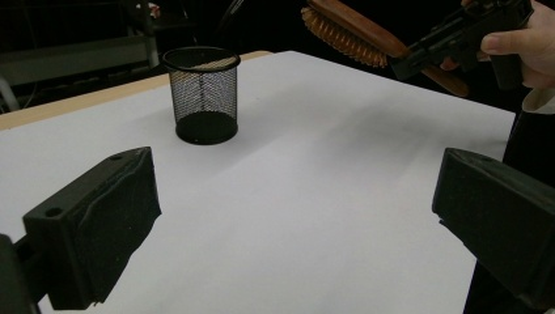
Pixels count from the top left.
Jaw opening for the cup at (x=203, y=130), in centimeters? 7.5 cm.
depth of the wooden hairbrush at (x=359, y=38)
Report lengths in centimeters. 33.5 cm.
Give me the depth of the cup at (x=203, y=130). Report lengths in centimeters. 34.8 cm.
